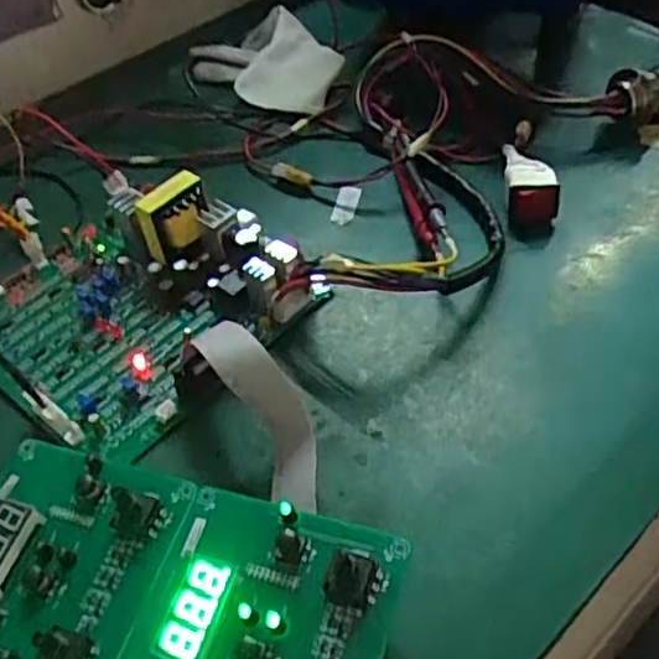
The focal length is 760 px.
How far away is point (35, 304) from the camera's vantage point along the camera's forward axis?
479 mm

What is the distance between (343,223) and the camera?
516mm

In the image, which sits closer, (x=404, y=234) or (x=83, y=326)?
(x=83, y=326)

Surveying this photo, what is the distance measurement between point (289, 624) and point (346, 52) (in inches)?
17.96

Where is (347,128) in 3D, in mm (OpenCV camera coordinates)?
(14, -157, 588)

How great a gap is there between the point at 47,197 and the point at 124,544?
1.067 feet

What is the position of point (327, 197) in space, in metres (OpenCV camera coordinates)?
(-0.001, -0.092, 0.529)

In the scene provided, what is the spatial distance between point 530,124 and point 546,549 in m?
0.31

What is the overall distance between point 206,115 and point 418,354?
0.29 metres

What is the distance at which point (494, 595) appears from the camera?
1.136 ft

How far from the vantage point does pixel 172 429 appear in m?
0.41

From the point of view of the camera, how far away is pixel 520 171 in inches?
19.47

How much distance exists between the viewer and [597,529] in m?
0.37

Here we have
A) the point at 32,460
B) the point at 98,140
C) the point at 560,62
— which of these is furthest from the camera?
the point at 560,62

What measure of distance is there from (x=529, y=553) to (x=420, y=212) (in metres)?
0.22

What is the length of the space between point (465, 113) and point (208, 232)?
22.7 centimetres

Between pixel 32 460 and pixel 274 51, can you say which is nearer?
pixel 32 460

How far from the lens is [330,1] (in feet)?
2.20

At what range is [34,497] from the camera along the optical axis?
36.2 cm

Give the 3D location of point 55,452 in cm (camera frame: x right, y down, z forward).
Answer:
(-13.5, 6.1, 37.5)

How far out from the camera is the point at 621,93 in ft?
1.72

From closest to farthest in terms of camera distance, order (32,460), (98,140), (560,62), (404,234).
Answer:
(32,460) → (404,234) → (98,140) → (560,62)

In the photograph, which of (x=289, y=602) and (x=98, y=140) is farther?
(x=98, y=140)
